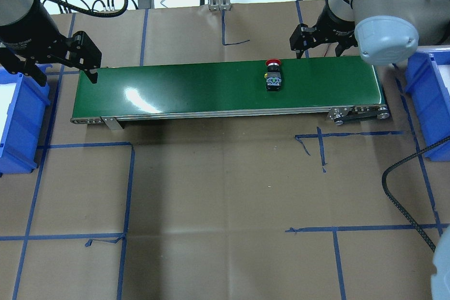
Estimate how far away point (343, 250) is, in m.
0.757
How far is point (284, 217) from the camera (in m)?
0.794
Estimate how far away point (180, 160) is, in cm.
86.7
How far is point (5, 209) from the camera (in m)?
0.838
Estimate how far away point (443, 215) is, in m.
0.775
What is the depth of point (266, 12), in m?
1.053
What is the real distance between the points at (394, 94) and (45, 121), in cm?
96.1
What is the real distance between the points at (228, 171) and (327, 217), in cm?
25.9
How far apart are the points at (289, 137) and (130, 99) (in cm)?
42.5
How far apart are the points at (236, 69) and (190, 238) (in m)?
0.447
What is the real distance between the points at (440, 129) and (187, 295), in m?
0.692
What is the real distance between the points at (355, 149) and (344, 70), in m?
0.206
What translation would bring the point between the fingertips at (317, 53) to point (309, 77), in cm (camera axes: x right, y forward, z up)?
0.9, 10.1, -3.4
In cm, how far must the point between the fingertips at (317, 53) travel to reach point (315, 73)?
10.8
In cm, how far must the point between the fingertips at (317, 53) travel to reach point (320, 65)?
11.8
